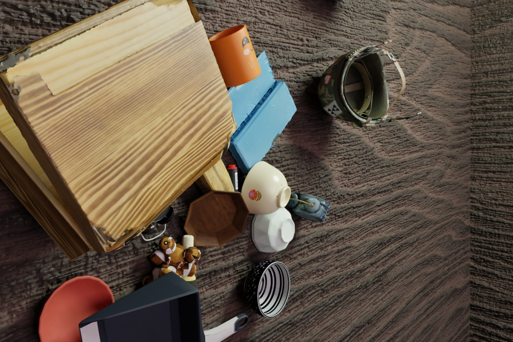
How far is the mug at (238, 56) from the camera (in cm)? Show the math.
Edge pixels: (226, 29), (246, 82)
Actual size ≈ 11.5 cm
Apparent size = √((246 - 226)² + (82 - 29)²) = 57 px
Focal length ≈ 440 px
Depth = focal length · actual size / apparent size = 440 · 11.5 / 57 = 88.8 cm
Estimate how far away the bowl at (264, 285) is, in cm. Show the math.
Edge pixels: (268, 260), (268, 318)
Actual size ≈ 12.6 cm
Apparent size = 318 - 260 = 58 px
Depth = focal length · actual size / apparent size = 440 · 12.6 / 58 = 95.6 cm
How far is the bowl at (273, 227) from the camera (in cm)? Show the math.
Edge pixels: (279, 208), (279, 251)
Actual size ≈ 9.8 cm
Apparent size = 251 - 208 = 43 px
Depth = focal length · actual size / apparent size = 440 · 9.8 / 43 = 100.3 cm
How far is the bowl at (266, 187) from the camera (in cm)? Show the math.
Edge pixels: (262, 160), (262, 214)
Actual size ≈ 11.5 cm
Apparent size = 214 - 160 = 54 px
Depth = focal length · actual size / apparent size = 440 · 11.5 / 54 = 93.7 cm
